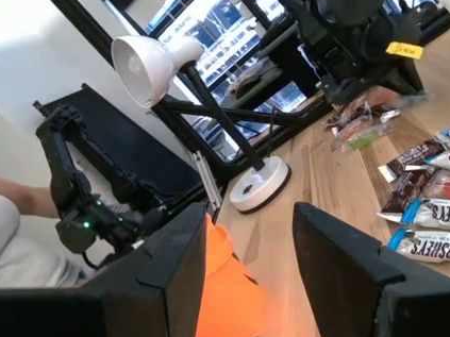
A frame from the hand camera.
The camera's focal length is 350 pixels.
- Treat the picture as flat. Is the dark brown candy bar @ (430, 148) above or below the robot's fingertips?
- In the picture, the dark brown candy bar @ (430, 148) is above the robot's fingertips.
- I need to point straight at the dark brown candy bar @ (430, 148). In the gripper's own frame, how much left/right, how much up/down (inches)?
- It's 8.9 inches right and 2.8 inches down.
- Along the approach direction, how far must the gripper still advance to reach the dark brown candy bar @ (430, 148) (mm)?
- Close to 272 millimetres.
